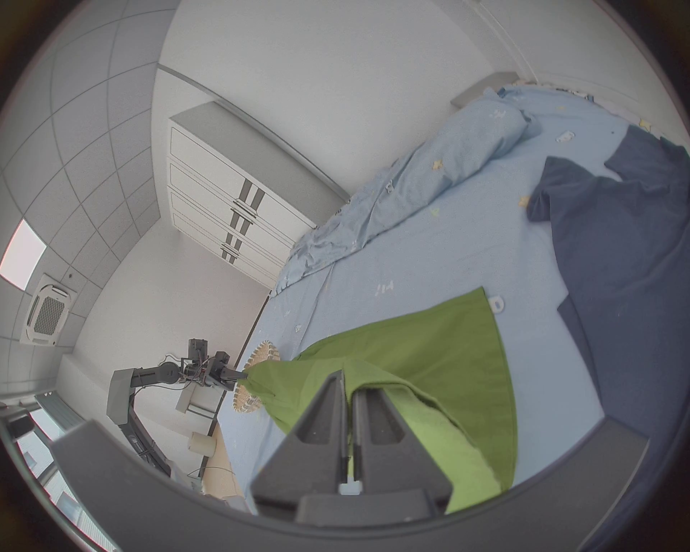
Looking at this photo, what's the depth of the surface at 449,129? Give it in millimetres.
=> 432
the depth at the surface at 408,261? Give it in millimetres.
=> 413
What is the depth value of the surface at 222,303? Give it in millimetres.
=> 2970
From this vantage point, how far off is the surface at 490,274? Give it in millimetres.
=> 238
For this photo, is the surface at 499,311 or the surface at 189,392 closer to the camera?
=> surface at 499,311
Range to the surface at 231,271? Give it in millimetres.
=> 3130
